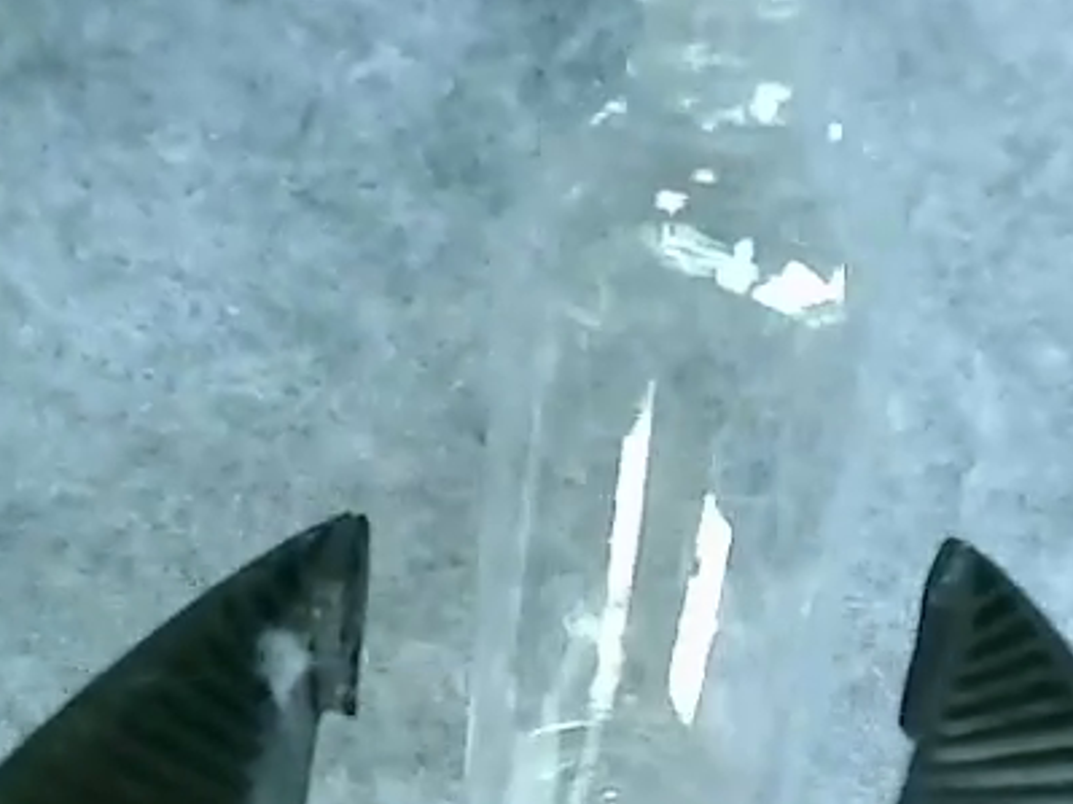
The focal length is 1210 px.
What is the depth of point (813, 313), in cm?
14.7
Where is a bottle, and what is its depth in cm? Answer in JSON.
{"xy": [673, 375], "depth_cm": 15.2}
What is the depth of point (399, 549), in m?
0.165
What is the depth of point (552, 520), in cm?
16.1
